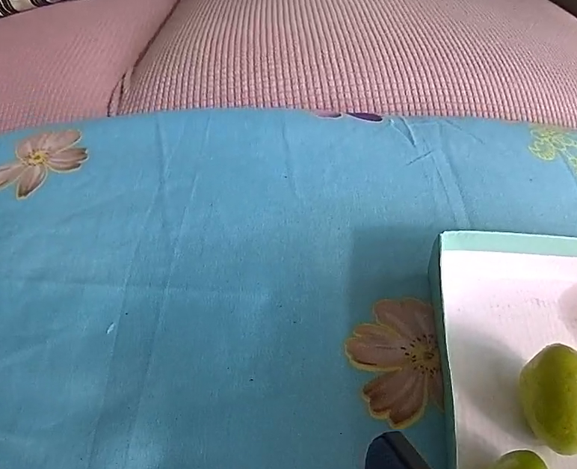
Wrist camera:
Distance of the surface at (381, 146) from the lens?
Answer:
32.8cm
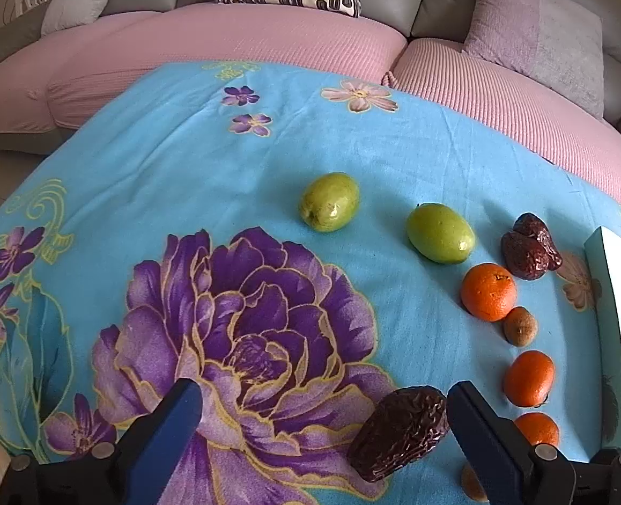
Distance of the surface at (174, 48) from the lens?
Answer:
48.4cm
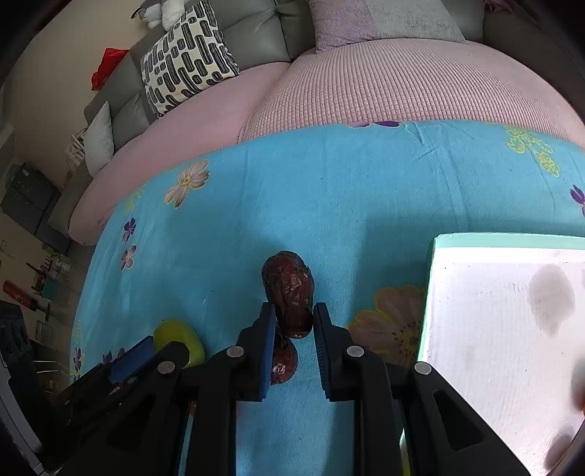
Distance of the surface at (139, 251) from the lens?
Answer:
25.9cm
